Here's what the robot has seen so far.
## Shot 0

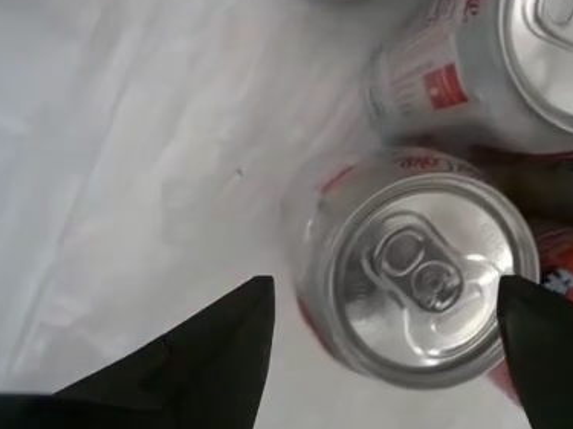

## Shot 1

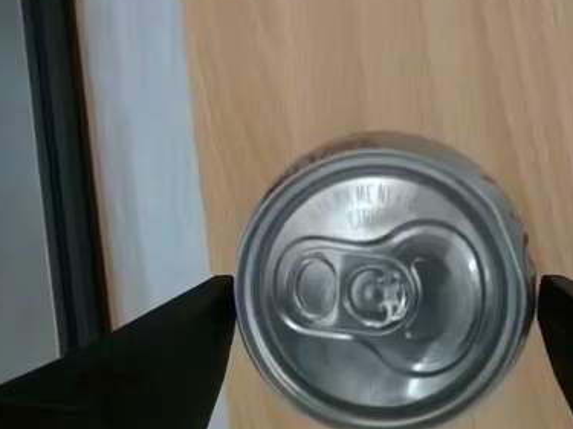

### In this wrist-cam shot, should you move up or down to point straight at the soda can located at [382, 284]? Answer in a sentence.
For the fingers to point right at the soda can located at [382, 284], the wrist-cam view says move up.

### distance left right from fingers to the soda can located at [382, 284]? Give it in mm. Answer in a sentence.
Compared with the fingertips, the soda can located at [382, 284] sits off to the side by 2 millimetres to the left.

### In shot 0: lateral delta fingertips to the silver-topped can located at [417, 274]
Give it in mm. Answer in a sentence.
Laterally, the silver-topped can located at [417, 274] lies away from the gripper tips by 9 millimetres to the right.

